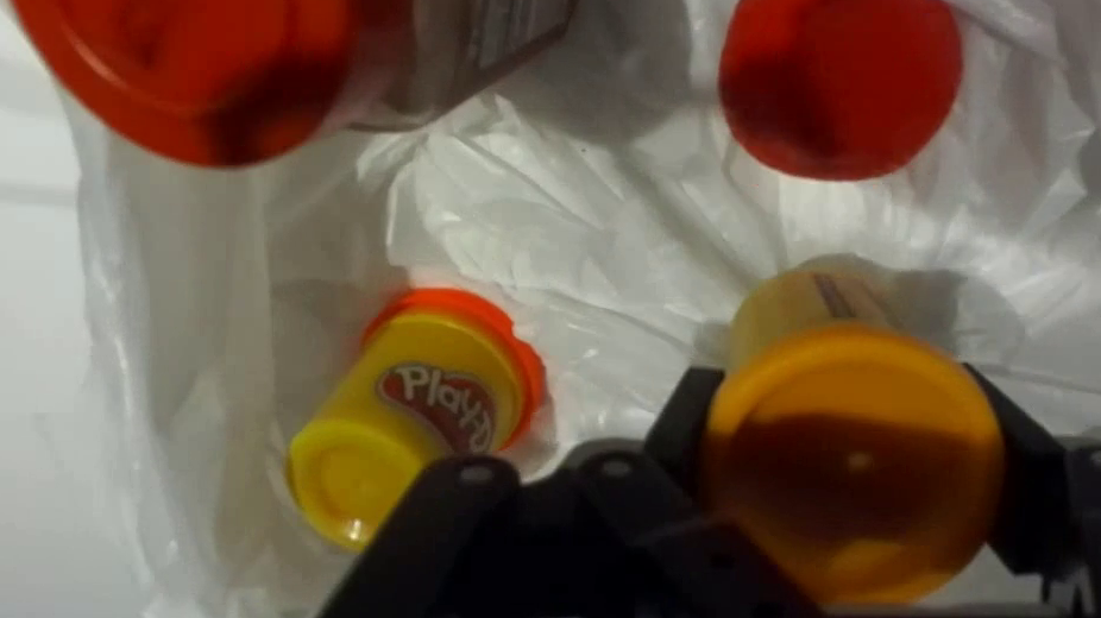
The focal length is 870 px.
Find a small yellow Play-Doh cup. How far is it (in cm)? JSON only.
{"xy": [432, 371], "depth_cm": 21.0}
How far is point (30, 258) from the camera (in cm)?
26.2
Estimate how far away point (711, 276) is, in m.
0.211
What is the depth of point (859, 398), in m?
0.135
